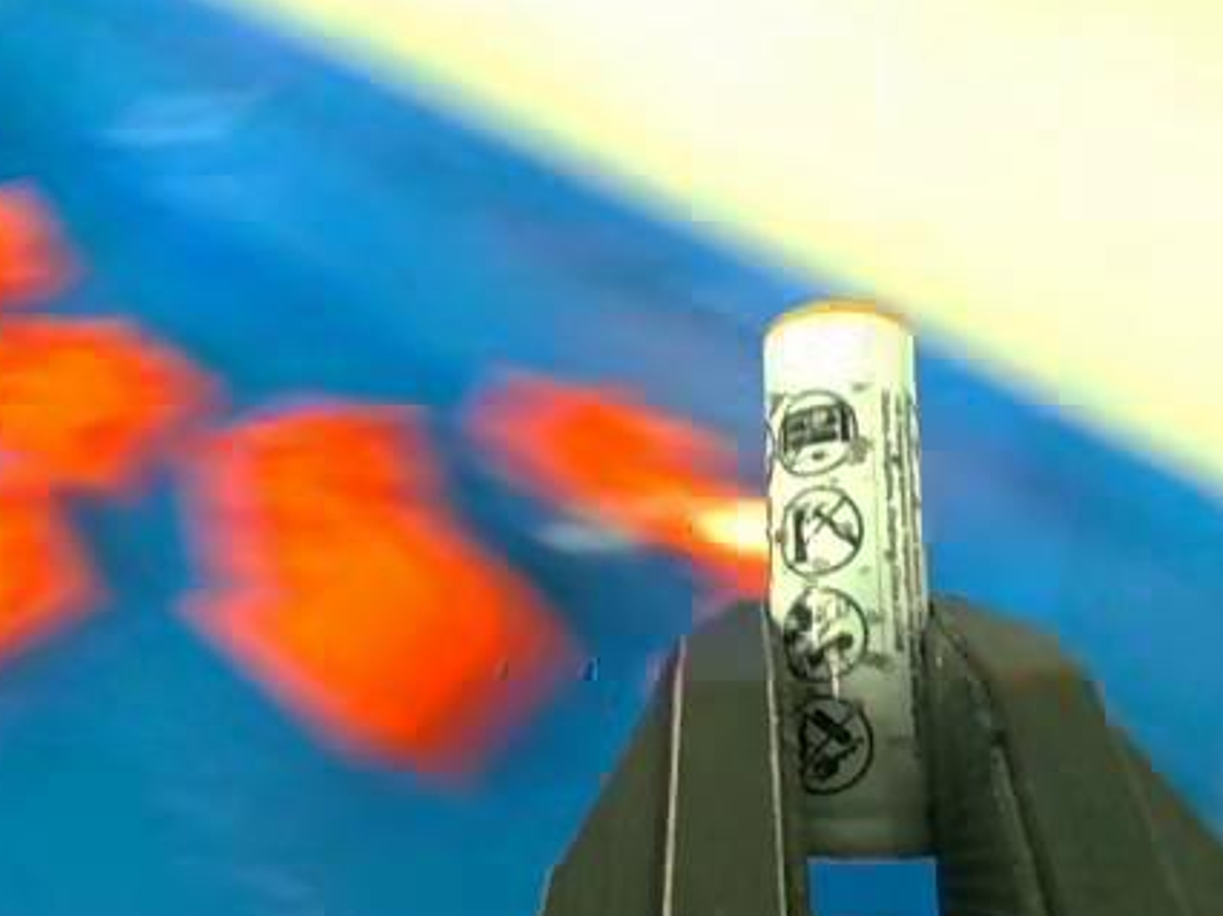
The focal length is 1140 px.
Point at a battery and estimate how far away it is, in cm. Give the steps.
Position in the image: (848, 564)
Opposite edges: (841, 302), (854, 856)
Span in the image = √((854 − 841)² + (856 − 302)²) = 554 px
Actual span ≈ 4.9 cm
Distance from the camera = focal length × actual span ÷ span in the image = 1140 × 4.9 ÷ 554 = 10.1 cm
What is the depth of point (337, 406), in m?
0.208
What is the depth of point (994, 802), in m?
0.069
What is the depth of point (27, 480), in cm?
20.6
